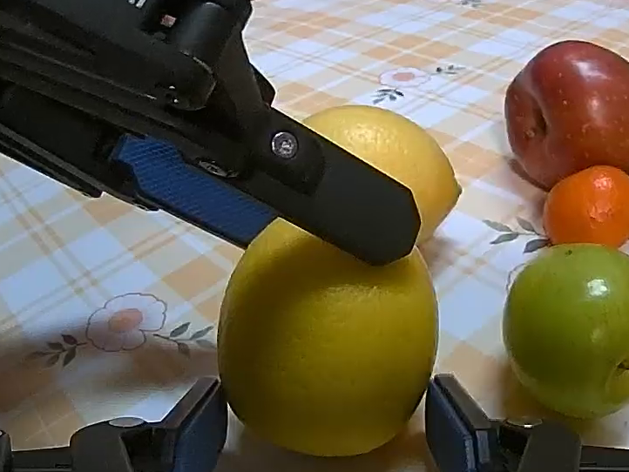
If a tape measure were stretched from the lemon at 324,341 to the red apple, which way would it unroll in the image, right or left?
Right.

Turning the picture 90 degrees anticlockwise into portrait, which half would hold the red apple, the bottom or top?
Top.

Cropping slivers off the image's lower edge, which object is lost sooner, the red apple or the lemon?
The lemon.

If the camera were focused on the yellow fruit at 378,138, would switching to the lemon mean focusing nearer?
Yes.

